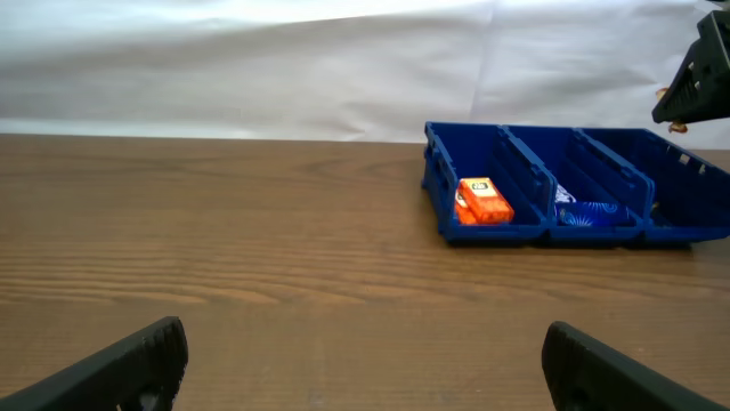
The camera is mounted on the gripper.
Would you say the white wall sheet seen at (285, 69) lies more than 0.4 metres from where the camera is?
[A] No [B] Yes
[B]
Depth of the tray seen at (536, 233) from the viewer?
[A] 0.74 metres [B] 3.03 metres [C] 1.50 metres [D] 0.37 metres
[D]
Which is farther from the spot the photo was taken from, pixel (670, 134) or pixel (274, 325)?
[A] pixel (274, 325) [B] pixel (670, 134)
[B]
What is the depth value of pixel (559, 80)?
[A] 1.92 metres [B] 0.56 metres [C] 0.31 metres [D] 1.04 metres
[B]
Give the depth of pixel (301, 260) relative to the camera.
[A] 0.12 metres [B] 0.17 metres [C] 0.25 metres [D] 0.36 metres
[D]
